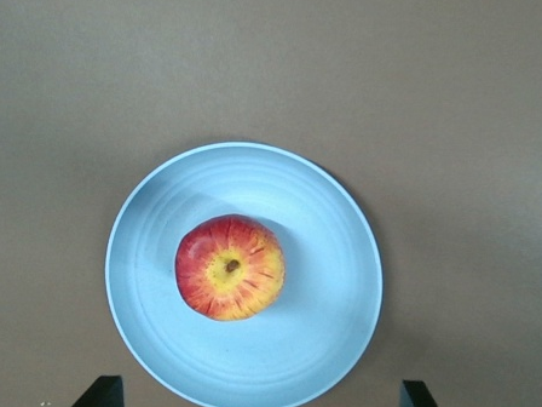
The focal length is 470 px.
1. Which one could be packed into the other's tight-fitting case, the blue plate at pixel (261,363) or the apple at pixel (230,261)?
The apple.
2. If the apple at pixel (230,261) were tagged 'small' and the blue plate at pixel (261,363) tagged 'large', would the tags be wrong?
No.
